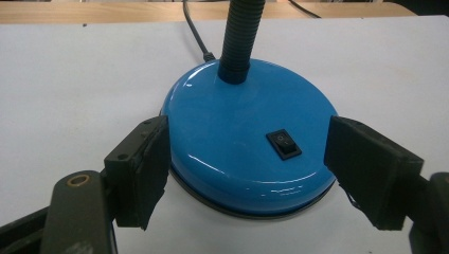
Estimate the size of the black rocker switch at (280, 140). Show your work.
Physical span: about 2.0 cm
Edges: (274, 132), (292, 156)
Span in pixels = sqrt((292 - 274)^2 + (156 - 132)^2) = 30 px
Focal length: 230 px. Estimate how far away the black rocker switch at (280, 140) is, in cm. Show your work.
Distance = focal length * physical span / span in pixels = 230 * 2.0 / 30 = 15.3 cm
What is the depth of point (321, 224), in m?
0.143
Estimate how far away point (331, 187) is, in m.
0.161
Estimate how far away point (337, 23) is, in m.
0.336
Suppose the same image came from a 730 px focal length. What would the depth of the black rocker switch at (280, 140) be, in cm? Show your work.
Distance = focal length * physical span / span in pixels = 730 * 2.0 / 30 = 48.7 cm
